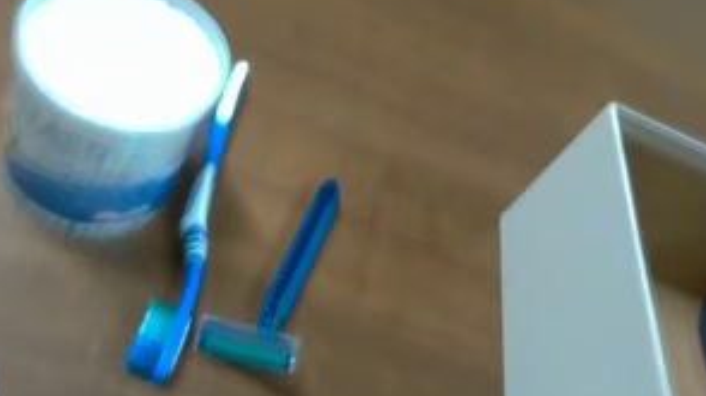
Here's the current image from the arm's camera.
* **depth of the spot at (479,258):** 42.0 cm.
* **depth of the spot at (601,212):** 35.1 cm.
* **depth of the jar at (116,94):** 28.6 cm.
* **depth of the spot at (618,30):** 64.2 cm.
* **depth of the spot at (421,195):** 43.0 cm.
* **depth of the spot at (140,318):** 32.2 cm.
